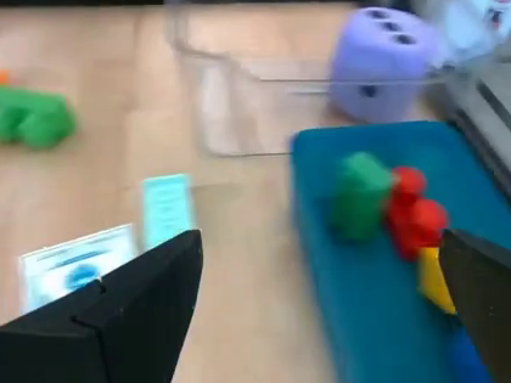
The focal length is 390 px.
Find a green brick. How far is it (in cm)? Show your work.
Location: (365, 179)
Edge pixels: (335, 191), (386, 203)
Size in pixels = √((386 - 335)² + (203 - 191)²) = 52 px
Actual size ≈ 3.4 cm
Distance = focal length × actual size / size in pixels = 390 × 3.4 / 52 = 25.5 cm
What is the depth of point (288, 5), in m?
0.54
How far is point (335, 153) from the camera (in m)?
0.28
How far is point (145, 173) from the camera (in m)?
0.32
